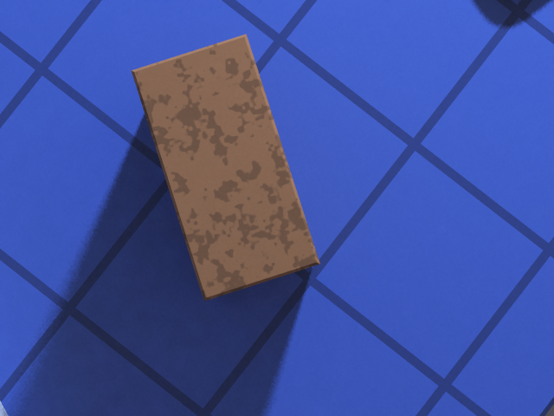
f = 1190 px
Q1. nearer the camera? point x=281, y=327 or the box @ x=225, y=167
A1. the box @ x=225, y=167

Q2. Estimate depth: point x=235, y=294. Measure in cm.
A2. approx. 39.4 cm

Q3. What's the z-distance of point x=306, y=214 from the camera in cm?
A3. approx. 39.5 cm

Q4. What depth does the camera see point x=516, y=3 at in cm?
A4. approx. 39.8 cm

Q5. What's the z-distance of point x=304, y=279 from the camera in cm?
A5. approx. 39.4 cm

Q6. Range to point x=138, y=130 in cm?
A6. approx. 39.6 cm

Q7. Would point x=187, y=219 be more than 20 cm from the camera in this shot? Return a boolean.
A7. true

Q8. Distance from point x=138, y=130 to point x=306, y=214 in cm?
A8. approx. 6.3 cm

